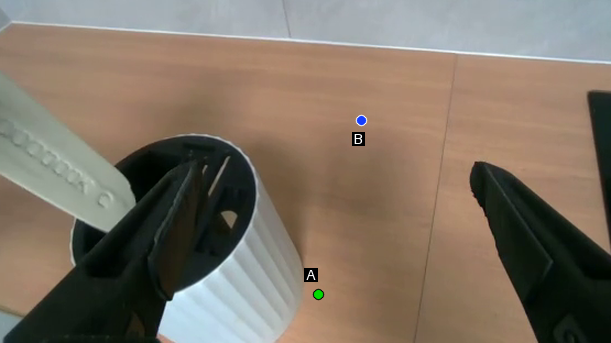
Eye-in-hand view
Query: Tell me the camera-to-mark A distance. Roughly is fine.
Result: 43 cm
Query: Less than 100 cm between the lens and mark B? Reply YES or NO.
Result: YES
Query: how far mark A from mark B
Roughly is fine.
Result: 29 cm
